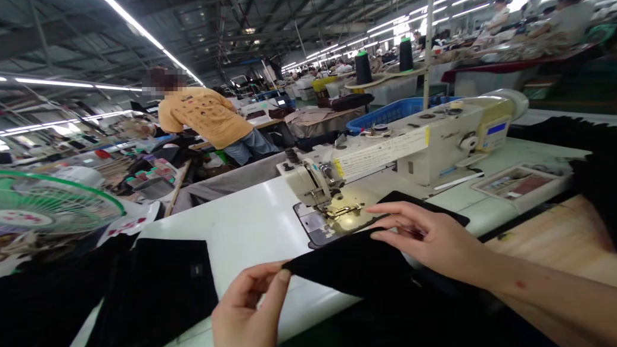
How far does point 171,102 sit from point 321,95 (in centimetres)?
509.9

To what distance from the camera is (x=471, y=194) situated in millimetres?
414

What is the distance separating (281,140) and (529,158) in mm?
2137

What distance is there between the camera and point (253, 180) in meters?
1.121

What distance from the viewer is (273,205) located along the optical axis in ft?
2.263

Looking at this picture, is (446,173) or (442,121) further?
(446,173)

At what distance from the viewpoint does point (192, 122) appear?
1.410 m

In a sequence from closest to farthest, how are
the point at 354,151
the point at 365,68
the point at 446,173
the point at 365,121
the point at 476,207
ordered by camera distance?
the point at 354,151 < the point at 476,207 < the point at 446,173 < the point at 365,68 < the point at 365,121

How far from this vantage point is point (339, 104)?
1.590 meters

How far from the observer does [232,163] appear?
197.4 centimetres

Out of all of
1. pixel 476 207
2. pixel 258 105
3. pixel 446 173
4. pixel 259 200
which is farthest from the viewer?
pixel 258 105

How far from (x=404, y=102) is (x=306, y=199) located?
4.896 ft

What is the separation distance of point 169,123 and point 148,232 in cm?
122.3

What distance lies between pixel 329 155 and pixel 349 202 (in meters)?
0.229

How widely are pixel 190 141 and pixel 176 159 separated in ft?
1.480

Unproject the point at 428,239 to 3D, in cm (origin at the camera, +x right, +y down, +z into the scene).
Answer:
(12.6, 9.2, 19.2)

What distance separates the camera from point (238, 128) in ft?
5.026

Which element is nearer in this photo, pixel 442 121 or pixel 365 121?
pixel 442 121

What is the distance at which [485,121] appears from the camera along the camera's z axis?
1.256ft

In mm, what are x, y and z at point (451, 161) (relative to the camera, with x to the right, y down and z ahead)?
(351, -39, 436)

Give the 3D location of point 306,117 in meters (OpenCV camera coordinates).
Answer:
(-0.010, -0.608, 1.509)

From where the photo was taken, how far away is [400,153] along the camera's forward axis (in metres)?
0.365
